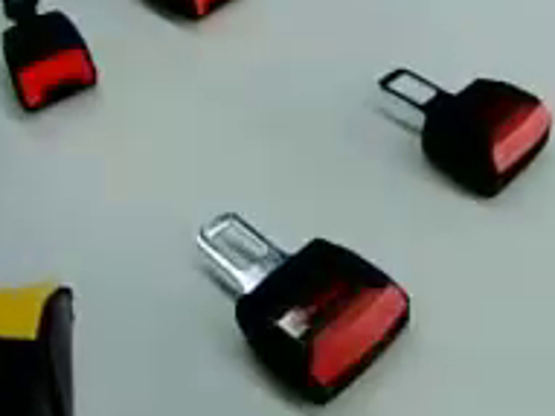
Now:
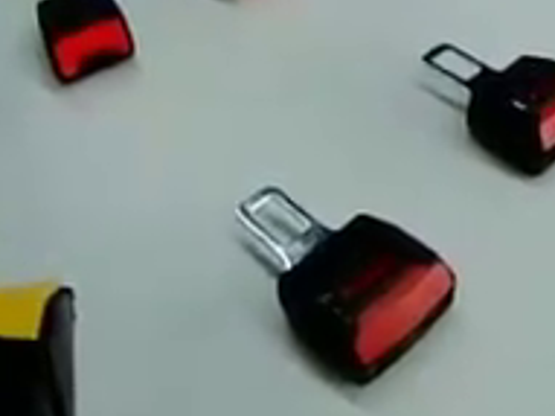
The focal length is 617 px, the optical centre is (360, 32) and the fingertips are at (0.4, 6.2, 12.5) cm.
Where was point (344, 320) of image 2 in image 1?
[300, 342]
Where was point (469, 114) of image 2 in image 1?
[423, 138]
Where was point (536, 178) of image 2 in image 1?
[490, 200]
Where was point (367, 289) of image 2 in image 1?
[322, 311]
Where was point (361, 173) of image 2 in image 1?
[317, 198]
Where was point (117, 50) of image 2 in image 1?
[80, 79]
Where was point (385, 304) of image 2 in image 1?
[339, 326]
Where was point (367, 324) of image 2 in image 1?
[323, 346]
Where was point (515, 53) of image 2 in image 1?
[470, 76]
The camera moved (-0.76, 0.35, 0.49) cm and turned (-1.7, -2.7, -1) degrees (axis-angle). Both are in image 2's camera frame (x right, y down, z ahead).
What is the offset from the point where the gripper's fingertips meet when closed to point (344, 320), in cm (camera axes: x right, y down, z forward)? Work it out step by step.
In image 1: (300, 342)
Lens distortion: too large to triangulate
Depth ≈ 18.4 cm
Right of the camera ≈ -0.5 cm
Down from the camera ≈ 9.3 cm
From the fingertips = (right, down, depth) - fingertips = (-0.5, 9.3, 18.4) - (0.4, 6.2, 12.5) = (-0.9, 3.1, 5.9) cm
Would the fingertips close on that exact spot? no
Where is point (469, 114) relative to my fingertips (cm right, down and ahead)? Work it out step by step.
In image 1: (423, 138)
Lens distortion: small
Without the rotation = (423, 138) rotated by (1.7, 2.7, 1) degrees = (450, 121)
Parallax in x = 450 - 469 = -19 px
Pixels from centre = 450 - 360 = 90 px
Depth = (focal length * move right - pixels from centre * move ahead) / parallax = (617 * (-0.76) - 90 * 0.49) / (-19) = (-468.92 - 44.1) / (-19) = -513.02 / (-19) = 27.0 cm
Right of the camera ≈ 4.9 cm
Down from the camera ≈ 3.7 cm
From the fingertips = (right, down, depth) - fingertips = (4.9, 3.7, 27.0) - (0.4, 6.2, 12.5) = (4.5, -2.5, 14.5) cm
Would the fingertips close on that exact spot? no
